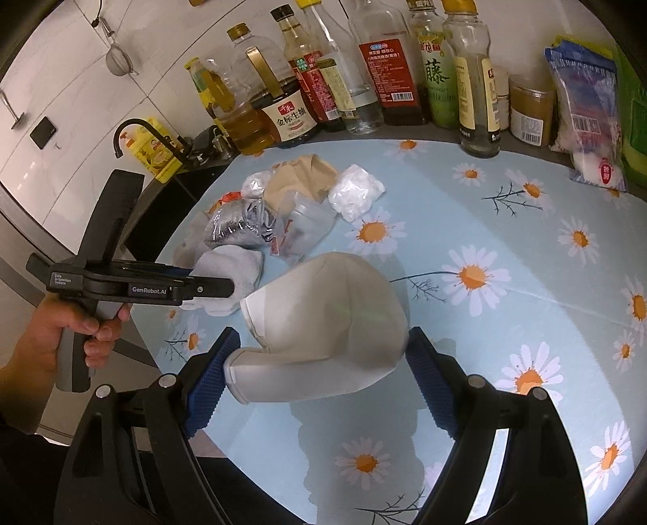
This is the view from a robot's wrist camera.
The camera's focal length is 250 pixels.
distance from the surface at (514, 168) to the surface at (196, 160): 80.9 cm
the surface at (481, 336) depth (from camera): 14.8 cm
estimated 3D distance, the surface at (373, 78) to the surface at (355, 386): 36.6 cm
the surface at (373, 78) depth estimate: 26.9 cm
